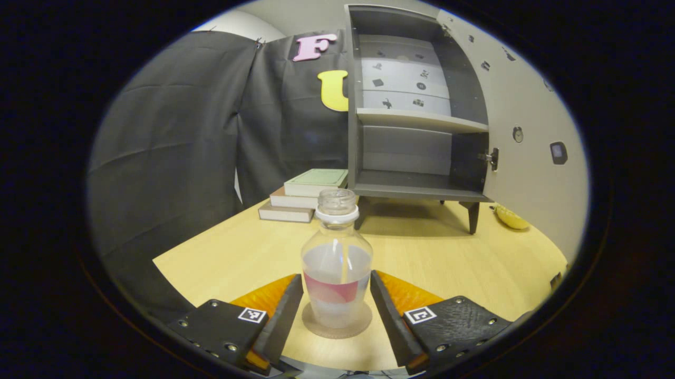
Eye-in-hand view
| camera depth of the bottle at x=336, y=276 | 0.106 m |
| the point at x=380, y=193 vs the point at x=402, y=159 farther | The point at x=402, y=159 |
| distance camera to the point at x=432, y=140 | 0.546 m |
| the point at x=424, y=77 range from camera | 0.484 m |
| sensor-to-point at x=241, y=168 distance | 1.034 m |
| the point at x=438, y=287/the point at x=257, y=98 farther from lens | The point at x=257, y=98 |
| distance the point at x=438, y=287 to the bottle at x=336, y=276 | 0.279 m |
